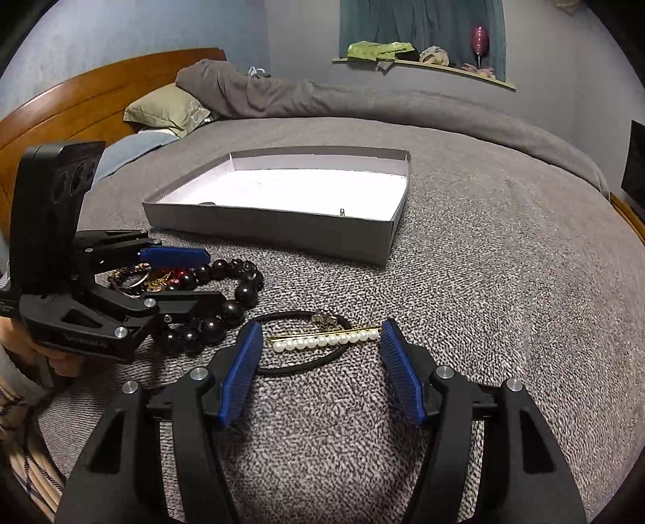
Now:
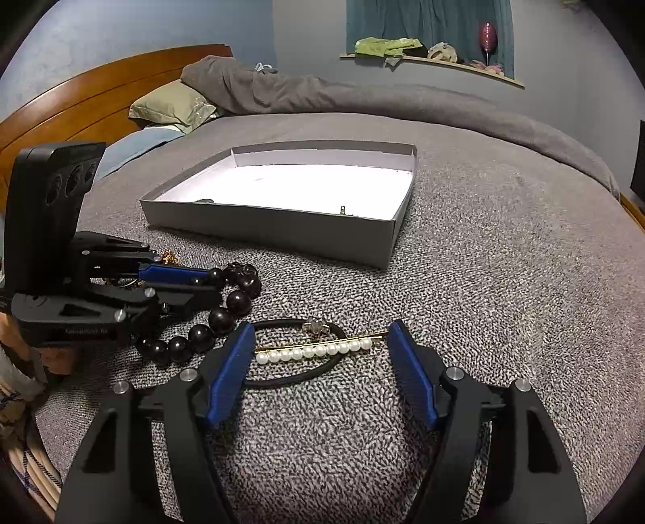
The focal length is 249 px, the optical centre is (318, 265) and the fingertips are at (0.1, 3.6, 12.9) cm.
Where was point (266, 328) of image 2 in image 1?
[277, 319]
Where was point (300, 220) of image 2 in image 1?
[302, 221]
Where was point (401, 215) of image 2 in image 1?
[398, 217]
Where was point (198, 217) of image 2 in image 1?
[200, 218]
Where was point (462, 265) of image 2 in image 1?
[454, 263]
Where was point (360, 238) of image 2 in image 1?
[360, 238]
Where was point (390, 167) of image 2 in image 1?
[385, 171]
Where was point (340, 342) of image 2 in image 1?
[349, 332]
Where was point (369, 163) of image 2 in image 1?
[364, 168]
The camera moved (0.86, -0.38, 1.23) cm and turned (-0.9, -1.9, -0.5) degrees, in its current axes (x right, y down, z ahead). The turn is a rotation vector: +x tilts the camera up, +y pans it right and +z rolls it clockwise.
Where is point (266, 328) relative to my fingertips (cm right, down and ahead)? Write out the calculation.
In image 1: (277, 319)
Lens distortion: too large to triangulate
Estimated depth ≈ 12.8 cm
Right of the camera ≈ -2.8 cm
Down from the camera ≈ 3.4 cm
From the fingertips = (right, down, depth) - fingertips = (-2.8, 3.4, 12.8) - (0.1, 3.6, 12.9) = (-2.9, -0.2, -0.1) cm
If I closed now, would that point be between the fingertips? maybe
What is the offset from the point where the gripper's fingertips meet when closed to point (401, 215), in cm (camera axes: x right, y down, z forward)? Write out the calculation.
In image 1: (398, 217)
Lens distortion: small
Without the rotation = (398, 217) rotated by (0.9, 1.9, 0.5) degrees = (408, 213)
Shift in x = 408 - 401 = 7 px, too small to triangulate
Estimated depth ≈ 16.5 cm
Right of the camera ≈ 5.8 cm
Down from the camera ≈ -3.4 cm
From the fingertips = (right, down, depth) - fingertips = (5.8, -3.4, 16.5) - (0.1, 3.6, 12.9) = (5.7, -7.0, 3.6) cm
If I closed now, would that point be between the fingertips? no
